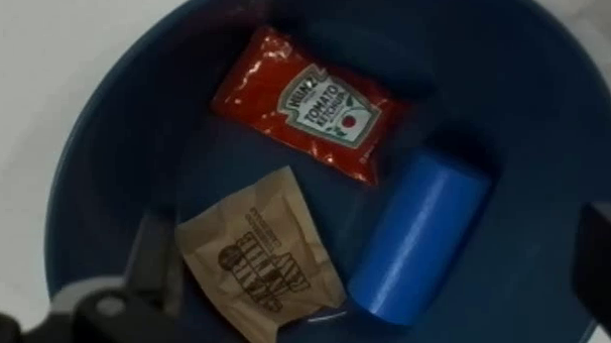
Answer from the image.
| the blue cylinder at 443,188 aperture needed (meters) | 0.029 |
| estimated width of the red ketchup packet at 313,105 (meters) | 0.032 |
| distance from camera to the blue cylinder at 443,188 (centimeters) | 25.7 |
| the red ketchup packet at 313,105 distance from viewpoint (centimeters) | 25.5 |
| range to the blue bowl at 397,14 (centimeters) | 24.2 |
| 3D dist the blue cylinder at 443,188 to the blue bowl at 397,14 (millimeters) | 63 |
